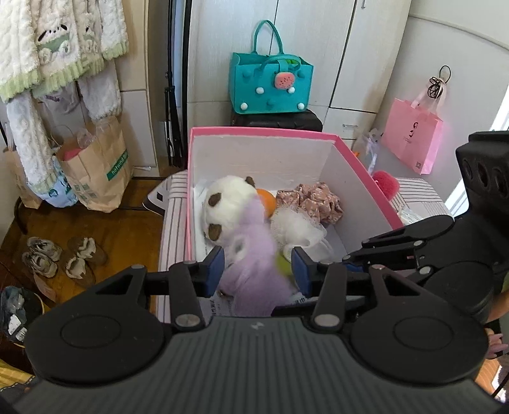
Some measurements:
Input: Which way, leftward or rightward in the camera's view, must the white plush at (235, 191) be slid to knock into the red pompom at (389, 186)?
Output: rightward
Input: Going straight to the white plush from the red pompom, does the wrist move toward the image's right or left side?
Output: left
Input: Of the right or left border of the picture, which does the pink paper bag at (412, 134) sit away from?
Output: left
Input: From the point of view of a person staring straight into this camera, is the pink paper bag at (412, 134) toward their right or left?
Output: left
